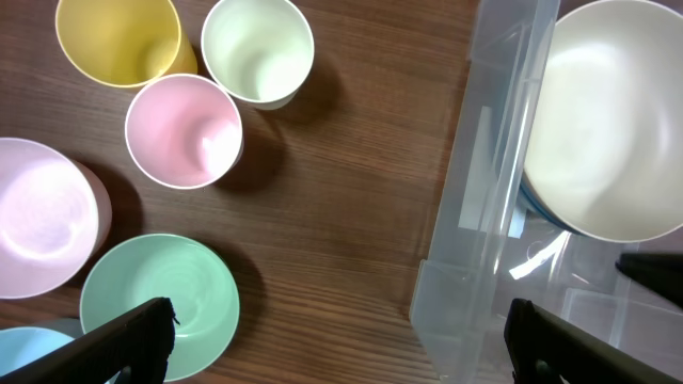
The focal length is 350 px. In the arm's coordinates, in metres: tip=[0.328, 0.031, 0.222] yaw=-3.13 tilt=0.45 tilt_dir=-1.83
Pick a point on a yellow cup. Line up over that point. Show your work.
Yellow cup: at (124, 43)
Going straight down, the gripper lands at: (309, 222)
Error right in the picture ≈ -0.151 m
Error up in the picture ≈ 0.150 m
Picture right, in the arm's axes = (cos(yaw), sin(yaw)) = (cos(-3.13), sin(-3.13)) = (-1.000, -0.012)
Picture up, in the arm's axes = (-sin(yaw), cos(yaw)) = (0.012, -1.000)
Move = error right * picture right + error up * picture up = -0.151 * (-1.000, -0.012) + 0.150 * (0.012, -1.000) = (0.153, -0.148) m
New position = tip + move = (0.328, 0.031) + (0.153, -0.148) = (0.481, -0.117) m
Length of the move = sqrt(0.153^2 + (-0.148)^2) = 0.213 m
Already lined up (within 0.02 m)? 0.213 >= 0.02, so no
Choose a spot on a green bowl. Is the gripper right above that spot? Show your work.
Green bowl: at (160, 265)
Going straight down, the gripper lands at: (309, 222)
Error right in the picture ≈ -0.133 m
Error up in the picture ≈ -0.037 m
Picture right, in the arm's axes = (cos(yaw), sin(yaw)) = (cos(-3.13), sin(-3.13)) = (-1.000, -0.012)
Picture up, in the arm's axes = (-sin(yaw), cos(yaw)) = (0.012, -1.000)
Move = error right * picture right + error up * picture up = -0.133 * (-1.000, -0.012) + (-0.037) * (0.012, -1.000) = (0.133, 0.039) m
New position = tip + move = (0.328, 0.031) + (0.133, 0.039) = (0.461, 0.070) m
Length of the move = sqrt(0.133^2 + 0.039^2) = 0.139 m
Lined up (within 0.02 m)? 0.139 >= 0.02, so no
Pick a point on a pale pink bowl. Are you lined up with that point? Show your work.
Pale pink bowl: at (184, 123)
Going straight down, the gripper lands at: (309, 222)
Error right in the picture ≈ -0.109 m
Error up in the picture ≈ 0.088 m
Picture right, in the arm's axes = (cos(yaw), sin(yaw)) = (cos(-3.13), sin(-3.13)) = (-1.000, -0.012)
Picture up, in the arm's axes = (-sin(yaw), cos(yaw)) = (0.012, -1.000)
Move = error right * picture right + error up * picture up = -0.109 * (-1.000, -0.012) + 0.088 * (0.012, -1.000) = (0.110, -0.087) m
New position = tip + move = (0.328, 0.031) + (0.110, -0.087) = (0.438, -0.056) m
Length of the move = sqrt(0.110^2 + (-0.087)^2) = 0.140 m
Lined up (within 0.02 m)? 0.140 >= 0.02, so no
